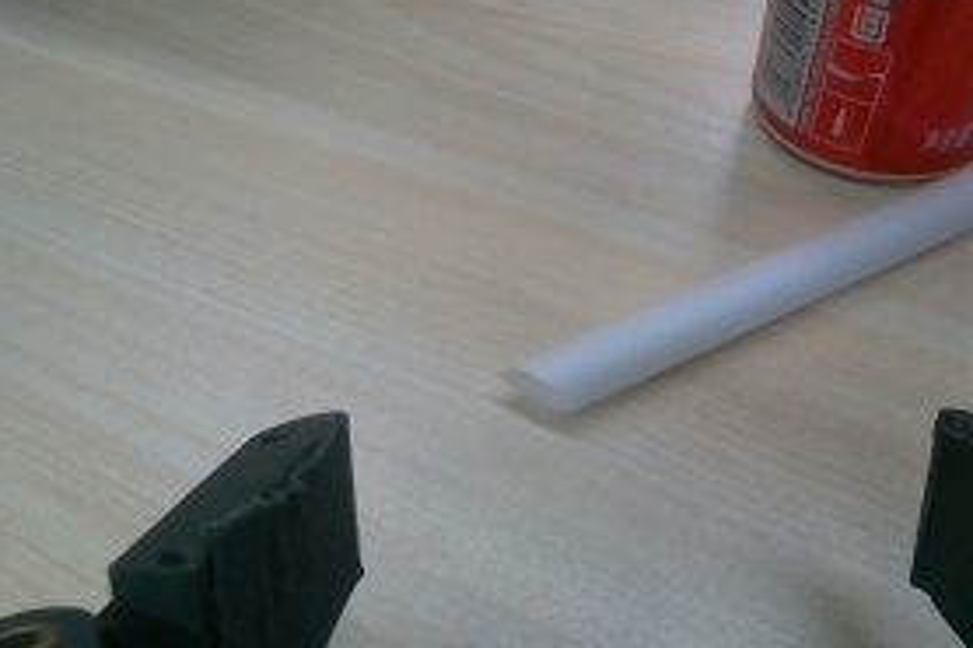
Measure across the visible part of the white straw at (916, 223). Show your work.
True span: about 1.1 cm
Edges: (904, 196), (927, 247)
Span in pixels = sqrt((927 - 904)^2 + (247 - 196)^2) = 56 px
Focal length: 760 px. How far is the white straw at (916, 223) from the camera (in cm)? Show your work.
Depth = focal length * true span / span in pixels = 760 * 1.1 / 56 = 14.9 cm
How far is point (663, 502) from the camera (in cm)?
12.7
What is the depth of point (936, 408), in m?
0.136
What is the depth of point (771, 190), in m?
0.169
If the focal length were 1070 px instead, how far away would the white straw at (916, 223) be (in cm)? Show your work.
Depth = focal length * true span / span in pixels = 1070 * 1.1 / 56 = 21.0 cm
